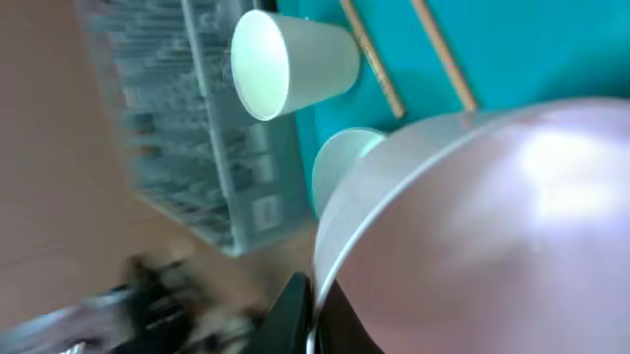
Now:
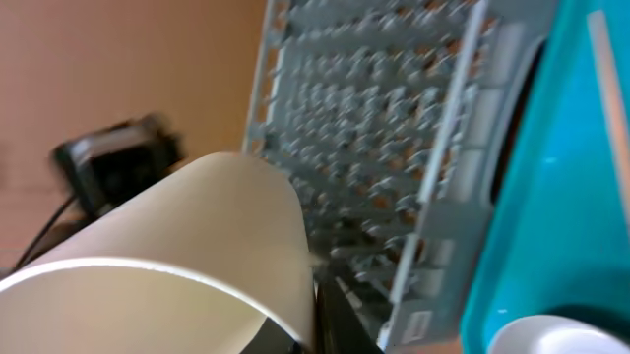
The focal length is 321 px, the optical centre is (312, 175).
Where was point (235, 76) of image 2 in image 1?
[96, 79]
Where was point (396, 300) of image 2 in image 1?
[226, 195]
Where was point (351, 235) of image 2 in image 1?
hidden
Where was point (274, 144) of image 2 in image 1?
[152, 127]
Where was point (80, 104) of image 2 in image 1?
out of view
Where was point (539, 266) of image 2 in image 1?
[336, 115]
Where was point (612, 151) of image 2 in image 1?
out of view
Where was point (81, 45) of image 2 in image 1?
out of view
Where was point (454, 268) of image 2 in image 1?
[280, 150]
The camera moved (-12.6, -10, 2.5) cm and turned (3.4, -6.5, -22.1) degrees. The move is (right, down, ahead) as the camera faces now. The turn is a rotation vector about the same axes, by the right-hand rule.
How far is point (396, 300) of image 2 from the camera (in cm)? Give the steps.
Match in image 1: (226, 195)
Lens distortion: small
Corrected for the turn = (226, 195) rotated by (-3.4, 6.5, 22.1) degrees = (258, 187)
Disparity in x = 258 - 396 = -138 px
Pixels from centre = 258 - 312 = -54 px
Depth = (focal length * move right - pixels from centre * move ahead) / disparity = (321 * (-12.6) - (-54) * 2.5) / (-138) = (-4044.6 - (-135)) / (-138) = -3909.6 / (-138) = 28.3 cm
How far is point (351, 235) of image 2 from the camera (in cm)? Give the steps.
Match in image 1: hidden, so can't triangulate
Depth ≈ 46.7 cm
